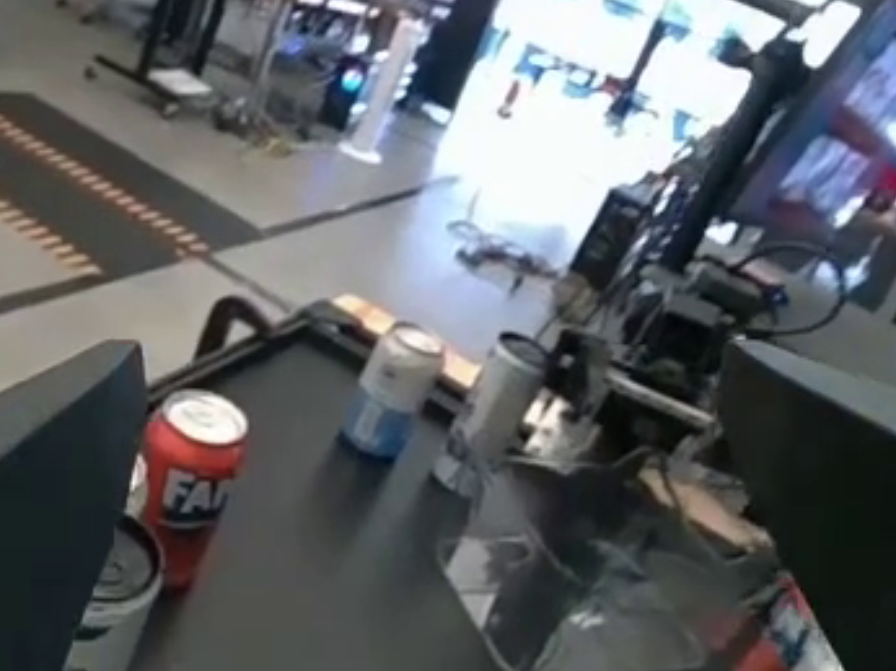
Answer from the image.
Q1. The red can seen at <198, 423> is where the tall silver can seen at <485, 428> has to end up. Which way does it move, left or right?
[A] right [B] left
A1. [B] left

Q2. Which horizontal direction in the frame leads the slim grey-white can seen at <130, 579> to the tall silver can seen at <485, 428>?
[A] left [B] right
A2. [B] right

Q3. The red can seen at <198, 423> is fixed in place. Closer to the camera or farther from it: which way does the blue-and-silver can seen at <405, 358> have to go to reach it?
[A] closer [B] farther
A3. [A] closer

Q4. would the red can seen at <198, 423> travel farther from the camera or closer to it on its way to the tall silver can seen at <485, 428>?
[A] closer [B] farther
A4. [B] farther

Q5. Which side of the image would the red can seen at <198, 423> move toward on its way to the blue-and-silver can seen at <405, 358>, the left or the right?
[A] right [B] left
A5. [A] right

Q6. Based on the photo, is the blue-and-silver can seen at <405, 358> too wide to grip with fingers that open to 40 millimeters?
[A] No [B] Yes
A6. [B] Yes

